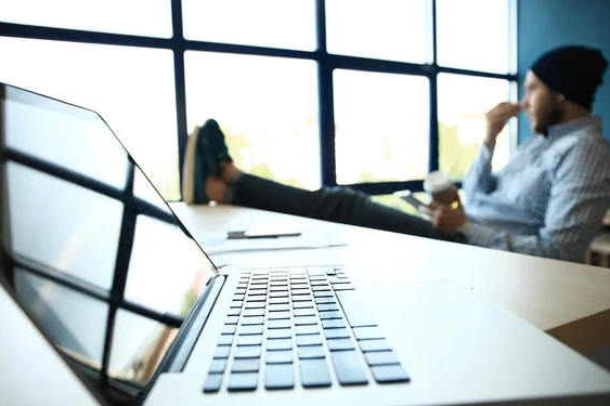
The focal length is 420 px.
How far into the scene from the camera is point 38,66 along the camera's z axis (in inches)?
69.0

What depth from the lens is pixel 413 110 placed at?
2.75 m

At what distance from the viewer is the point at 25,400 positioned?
1.07 feet

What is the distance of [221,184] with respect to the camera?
1459 millimetres

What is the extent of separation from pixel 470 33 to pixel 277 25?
1.48 metres

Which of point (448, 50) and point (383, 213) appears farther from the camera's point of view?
point (448, 50)

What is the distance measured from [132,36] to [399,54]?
5.13 feet

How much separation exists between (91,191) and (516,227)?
139 cm

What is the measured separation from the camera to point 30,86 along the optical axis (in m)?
1.69

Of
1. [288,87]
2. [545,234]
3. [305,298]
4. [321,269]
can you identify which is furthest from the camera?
[288,87]

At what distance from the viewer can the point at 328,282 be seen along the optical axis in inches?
16.4

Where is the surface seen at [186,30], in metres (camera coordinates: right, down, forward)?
(-0.56, -0.82, 2.02)

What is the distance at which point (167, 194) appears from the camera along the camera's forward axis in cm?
200

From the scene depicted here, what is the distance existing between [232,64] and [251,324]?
2075mm

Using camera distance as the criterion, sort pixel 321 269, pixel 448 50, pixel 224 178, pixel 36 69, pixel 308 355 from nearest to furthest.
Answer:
pixel 308 355
pixel 321 269
pixel 224 178
pixel 36 69
pixel 448 50

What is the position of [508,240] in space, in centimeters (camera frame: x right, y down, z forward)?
(55, 10, 115)

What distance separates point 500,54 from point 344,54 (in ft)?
4.61

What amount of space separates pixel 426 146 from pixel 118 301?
2.74 m

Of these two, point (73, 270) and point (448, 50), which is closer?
point (73, 270)

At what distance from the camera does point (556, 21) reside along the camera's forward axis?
2862 millimetres

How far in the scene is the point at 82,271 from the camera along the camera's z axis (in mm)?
252

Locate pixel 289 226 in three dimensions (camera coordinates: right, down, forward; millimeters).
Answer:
(-32, 51, 896)

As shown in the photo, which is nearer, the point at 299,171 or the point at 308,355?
the point at 308,355
